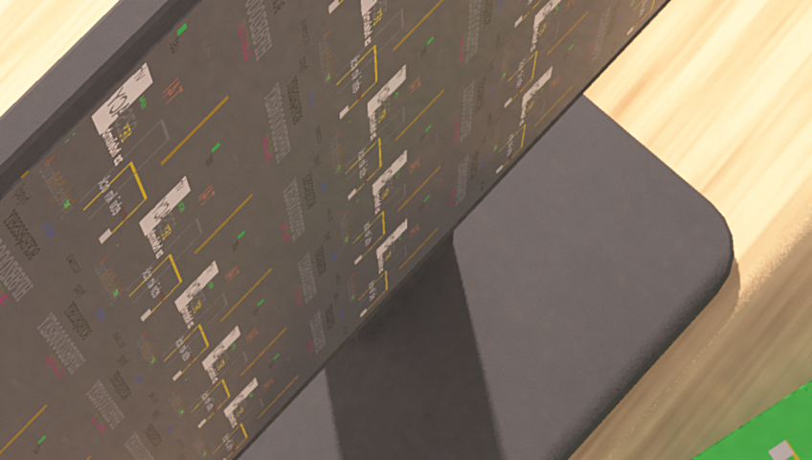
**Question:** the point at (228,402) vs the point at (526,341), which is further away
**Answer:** The point at (526,341), I'd say.

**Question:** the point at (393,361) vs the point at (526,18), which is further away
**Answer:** The point at (393,361), I'd say.

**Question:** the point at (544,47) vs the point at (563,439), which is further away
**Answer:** The point at (563,439), I'd say.

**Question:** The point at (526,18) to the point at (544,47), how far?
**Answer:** About 4.9cm apart.

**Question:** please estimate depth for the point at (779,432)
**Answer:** 78.8cm or so.

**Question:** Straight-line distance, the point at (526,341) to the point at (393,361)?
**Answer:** Straight line: 5.3cm.

